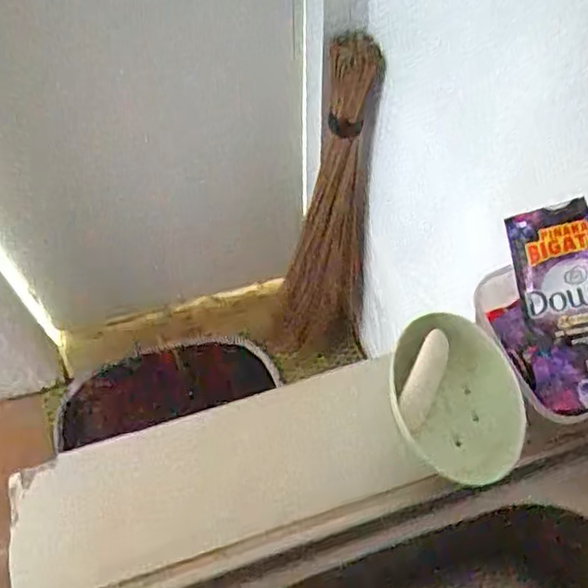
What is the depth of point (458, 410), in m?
0.446
